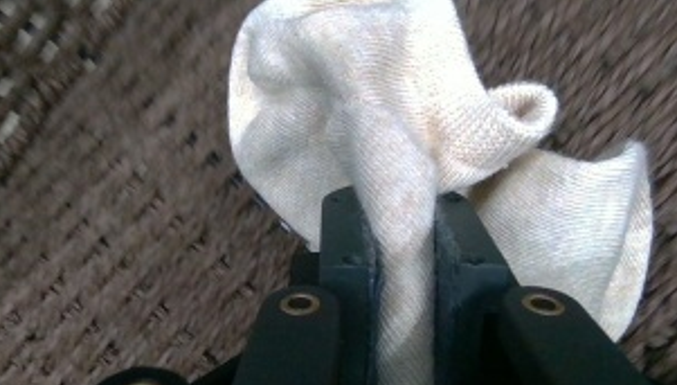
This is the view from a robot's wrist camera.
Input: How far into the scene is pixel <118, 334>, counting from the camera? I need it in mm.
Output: about 174 millimeters
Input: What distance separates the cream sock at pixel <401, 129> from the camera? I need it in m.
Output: about 0.093 meters
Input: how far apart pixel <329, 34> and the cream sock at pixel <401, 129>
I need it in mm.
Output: about 23 millimeters
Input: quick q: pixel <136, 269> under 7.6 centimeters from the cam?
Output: no
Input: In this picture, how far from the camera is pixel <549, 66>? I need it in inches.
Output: about 5.4 inches
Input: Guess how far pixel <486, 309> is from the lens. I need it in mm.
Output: about 76 millimeters
